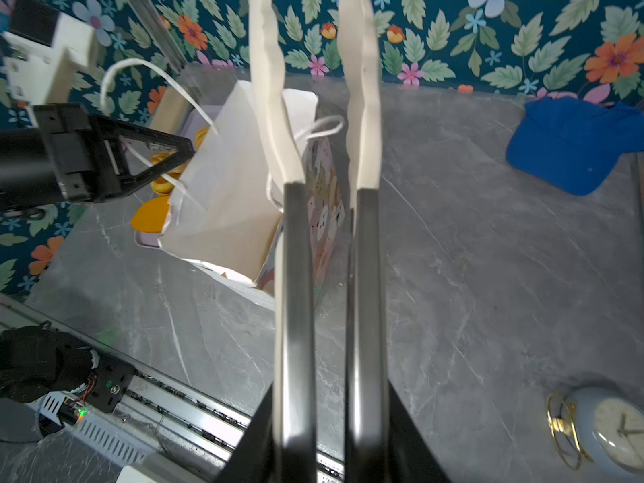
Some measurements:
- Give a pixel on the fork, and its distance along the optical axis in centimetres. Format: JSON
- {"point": null, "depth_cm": null}
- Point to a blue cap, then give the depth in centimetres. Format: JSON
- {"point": [577, 142], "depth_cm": 46.1}
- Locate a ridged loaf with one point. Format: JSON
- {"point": null}
